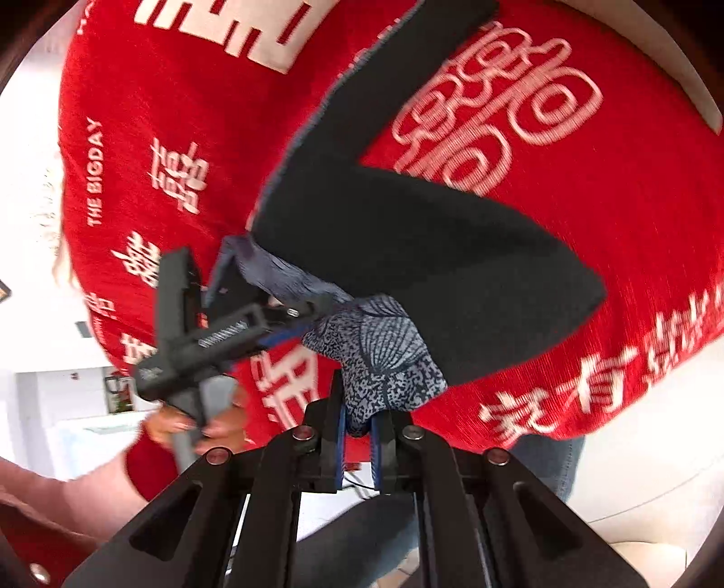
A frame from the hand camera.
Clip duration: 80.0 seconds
1. Let me check the distance from the red blanket at pixel [181, 136] to the spot at pixel [366, 147]. [inches] Format: JSON
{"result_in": 14.1}
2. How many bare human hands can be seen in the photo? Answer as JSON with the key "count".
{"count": 1}
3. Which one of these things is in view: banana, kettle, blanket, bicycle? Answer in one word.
Blanket
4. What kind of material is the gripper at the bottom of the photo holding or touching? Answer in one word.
Fabric
5. Tell me how far into the scene the red blanket at pixel [181, 136] sits, measured from the camera. [inches] Format: JSON
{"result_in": 13.5}
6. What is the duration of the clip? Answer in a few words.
80.0 seconds
7. Tell me which of the spot at pixel [576, 170] and the spot at pixel [366, 147] sits nearer to the lens. Format: JSON
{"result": "spot at pixel [576, 170]"}
8. For this image, is the spot at pixel [224, 225] less than 16 inches away from the camera? Format: JSON
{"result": false}
